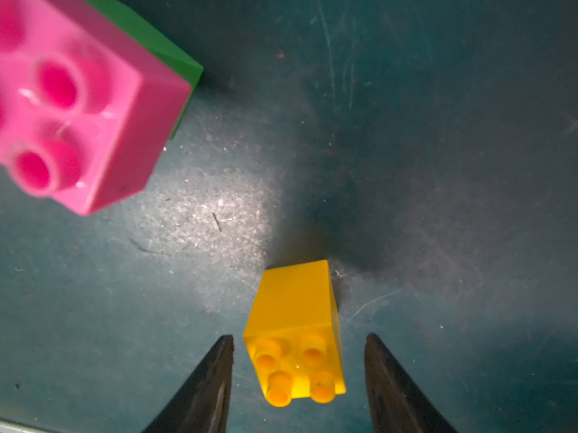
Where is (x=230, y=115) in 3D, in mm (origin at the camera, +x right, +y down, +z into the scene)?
(-24, -39, 100)

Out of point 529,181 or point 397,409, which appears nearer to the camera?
point 397,409

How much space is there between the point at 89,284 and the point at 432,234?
17.9 centimetres

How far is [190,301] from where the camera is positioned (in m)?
0.134

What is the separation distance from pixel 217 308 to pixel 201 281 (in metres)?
0.017

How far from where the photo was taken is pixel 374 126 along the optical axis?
9.6 centimetres

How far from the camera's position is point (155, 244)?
0.406 feet

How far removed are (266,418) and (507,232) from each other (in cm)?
17.0

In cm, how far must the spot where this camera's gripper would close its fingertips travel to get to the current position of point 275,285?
2.4

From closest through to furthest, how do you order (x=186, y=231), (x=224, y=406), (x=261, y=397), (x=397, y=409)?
(x=397, y=409) < (x=224, y=406) < (x=186, y=231) < (x=261, y=397)

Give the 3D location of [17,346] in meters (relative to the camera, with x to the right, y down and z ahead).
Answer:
(-0.173, 0.077, 0.158)

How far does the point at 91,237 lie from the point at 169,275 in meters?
0.043

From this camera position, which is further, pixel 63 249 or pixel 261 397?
pixel 261 397

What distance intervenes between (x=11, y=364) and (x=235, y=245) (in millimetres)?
182

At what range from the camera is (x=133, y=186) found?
6.1 centimetres

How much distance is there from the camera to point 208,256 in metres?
0.123

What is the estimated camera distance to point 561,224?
0.102 meters

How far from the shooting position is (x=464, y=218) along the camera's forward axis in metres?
0.105

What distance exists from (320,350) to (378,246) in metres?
0.054

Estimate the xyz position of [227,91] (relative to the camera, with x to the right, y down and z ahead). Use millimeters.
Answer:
(-24, -47, 96)

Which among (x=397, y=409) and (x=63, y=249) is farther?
(x=63, y=249)

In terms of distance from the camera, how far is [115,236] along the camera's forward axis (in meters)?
0.124

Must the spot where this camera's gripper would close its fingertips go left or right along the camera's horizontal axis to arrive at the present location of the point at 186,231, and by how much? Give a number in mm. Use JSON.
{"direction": "left", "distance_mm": 52}

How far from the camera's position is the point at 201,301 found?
13.3 centimetres

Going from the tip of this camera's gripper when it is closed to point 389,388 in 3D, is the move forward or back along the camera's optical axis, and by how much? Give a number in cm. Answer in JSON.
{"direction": "back", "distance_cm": 2.6}

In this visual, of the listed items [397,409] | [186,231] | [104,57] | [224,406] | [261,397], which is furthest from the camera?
[261,397]

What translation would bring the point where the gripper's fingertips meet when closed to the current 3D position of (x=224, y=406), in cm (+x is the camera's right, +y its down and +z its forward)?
(-2.5, 1.4, -0.8)
